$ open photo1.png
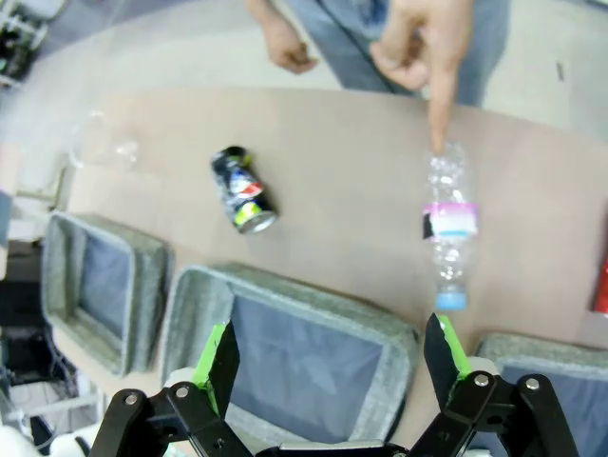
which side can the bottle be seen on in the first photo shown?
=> right
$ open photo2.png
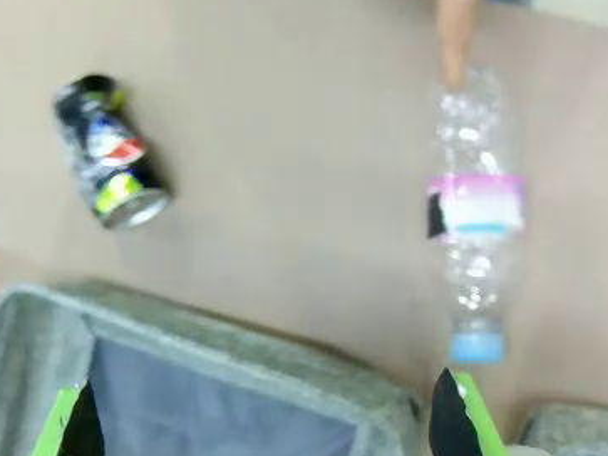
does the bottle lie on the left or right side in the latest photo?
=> right
